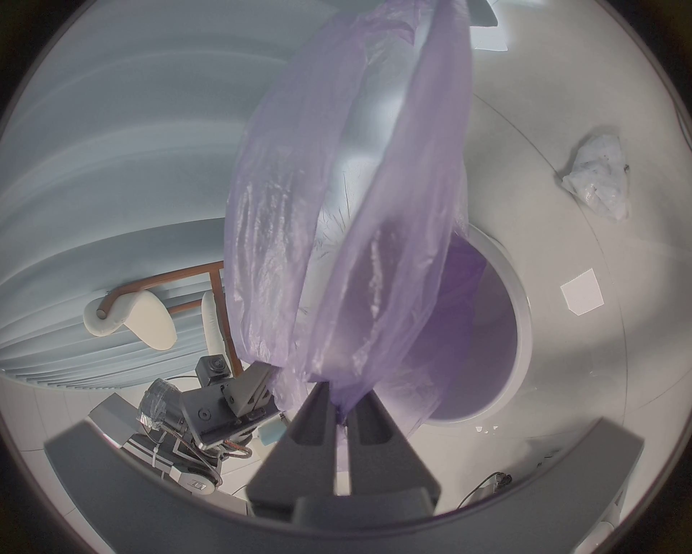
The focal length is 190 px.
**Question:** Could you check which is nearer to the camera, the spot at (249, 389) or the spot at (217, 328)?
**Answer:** Looks like the spot at (249, 389).

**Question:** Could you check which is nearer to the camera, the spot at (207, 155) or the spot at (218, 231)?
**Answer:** Looks like the spot at (207, 155).

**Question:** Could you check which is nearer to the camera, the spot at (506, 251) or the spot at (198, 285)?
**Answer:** Looks like the spot at (506, 251).

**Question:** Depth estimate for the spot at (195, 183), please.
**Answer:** Roughly 27.8 centimetres.

